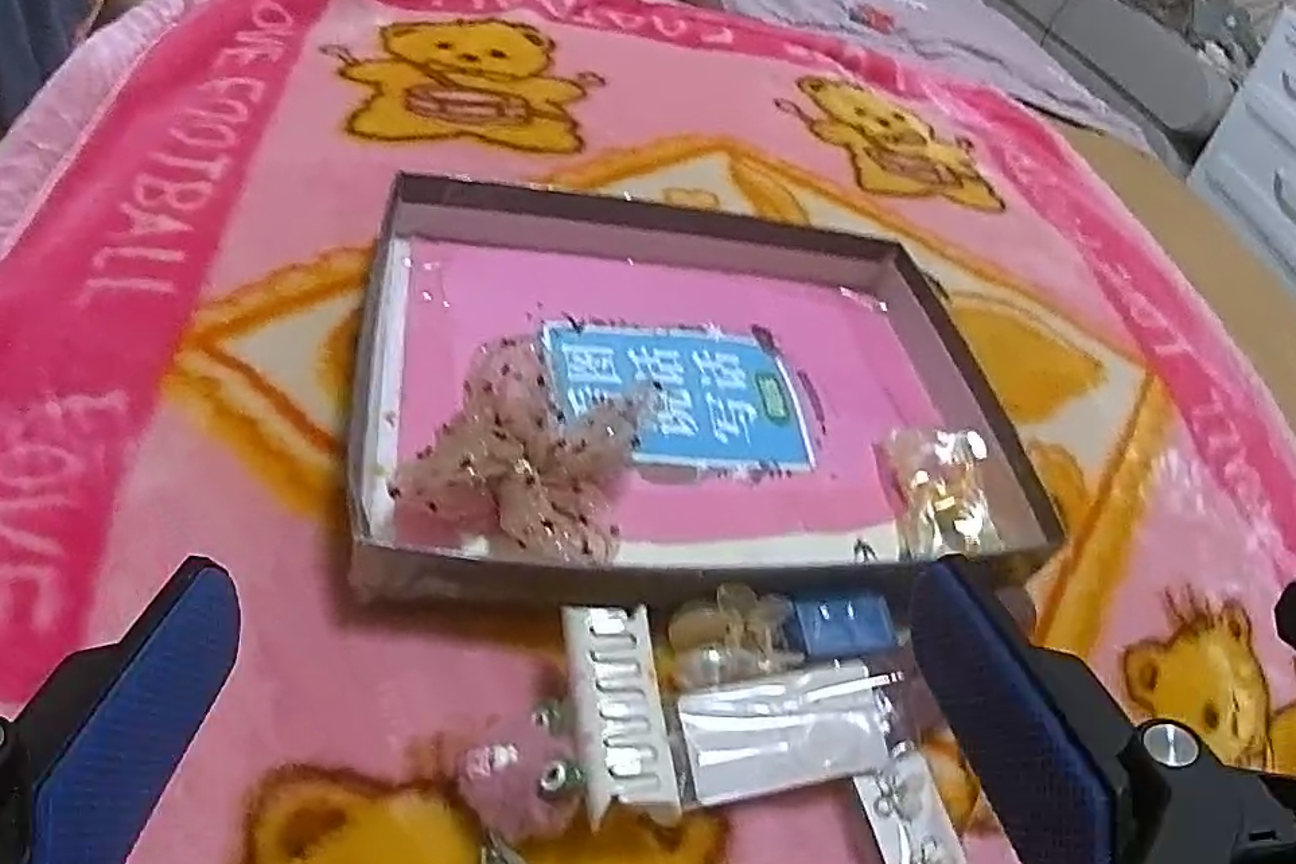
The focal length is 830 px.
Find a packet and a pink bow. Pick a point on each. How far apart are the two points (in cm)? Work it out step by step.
Packet: pixel (781, 731), depth ≈ 24.9 cm
Pink bow: pixel (532, 459), depth ≈ 31.7 cm
Difference across the image ≈ 12.0 cm
Depth difference = 31.7 - 24.9 = 6.8 cm
Total distance = √(difference across the image² + depth difference²) = √(12.0² + 6.8²) = 13.8 cm
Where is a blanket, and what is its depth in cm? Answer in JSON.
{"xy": [58, 425], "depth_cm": 30.0}
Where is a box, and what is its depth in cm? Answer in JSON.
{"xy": [949, 350], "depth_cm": 42.4}
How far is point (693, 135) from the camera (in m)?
0.597
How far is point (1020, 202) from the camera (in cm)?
66.8
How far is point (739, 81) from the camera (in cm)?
69.7
